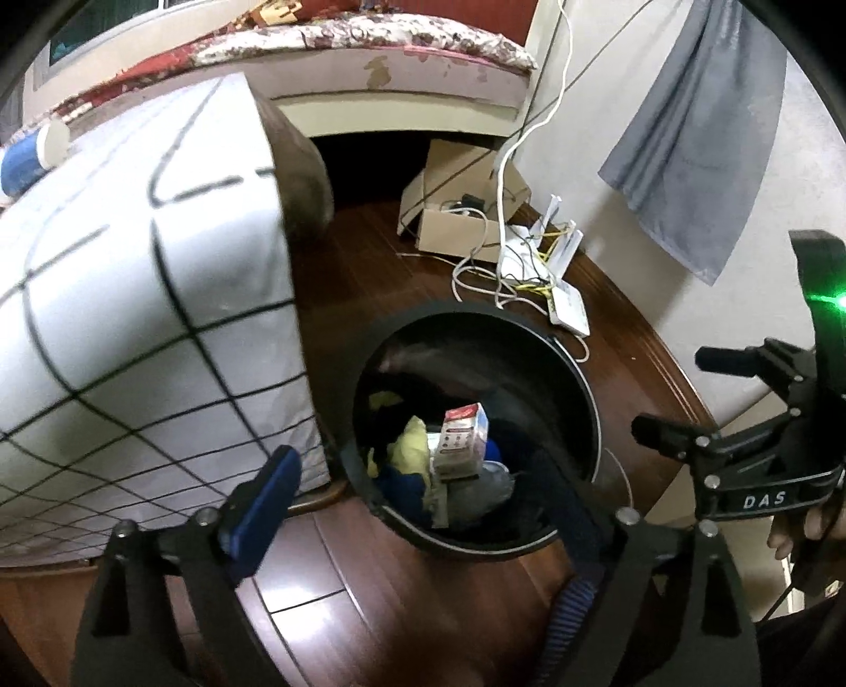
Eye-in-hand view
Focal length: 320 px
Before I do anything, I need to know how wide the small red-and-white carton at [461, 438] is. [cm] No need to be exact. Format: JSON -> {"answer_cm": 6}
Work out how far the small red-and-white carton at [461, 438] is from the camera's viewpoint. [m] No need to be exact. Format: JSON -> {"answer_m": 0.40}
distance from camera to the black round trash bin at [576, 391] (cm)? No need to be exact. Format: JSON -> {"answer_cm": 29}
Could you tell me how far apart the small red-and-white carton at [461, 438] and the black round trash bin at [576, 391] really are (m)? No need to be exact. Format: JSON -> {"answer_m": 0.16}
